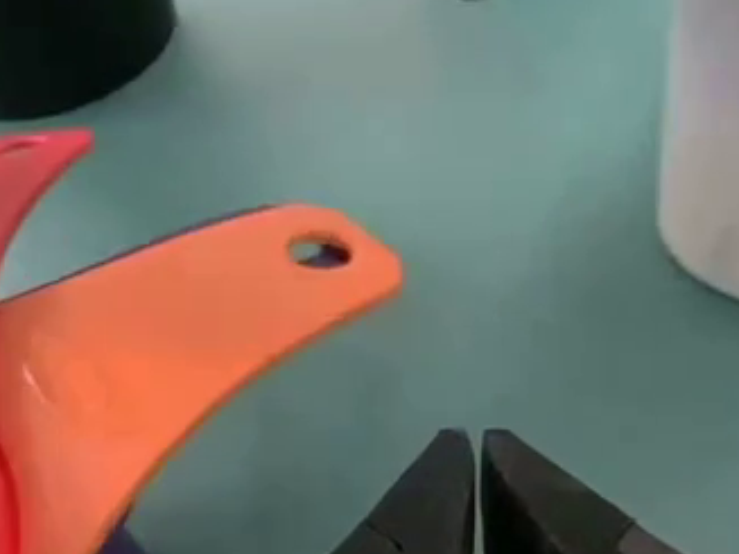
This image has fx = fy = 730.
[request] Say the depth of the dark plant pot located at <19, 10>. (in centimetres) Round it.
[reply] It's roughly 20 cm from the lens.
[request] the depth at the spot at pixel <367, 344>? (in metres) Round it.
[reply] Roughly 0.17 m.
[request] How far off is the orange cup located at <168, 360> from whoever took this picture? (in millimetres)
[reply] Its depth is about 95 mm.
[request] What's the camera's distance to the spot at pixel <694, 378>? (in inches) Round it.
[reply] Somewhere near 6 in.
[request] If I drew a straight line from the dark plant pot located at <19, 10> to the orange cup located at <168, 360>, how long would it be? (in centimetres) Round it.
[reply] Roughly 15 cm.
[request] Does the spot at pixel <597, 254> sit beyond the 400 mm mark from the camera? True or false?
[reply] false
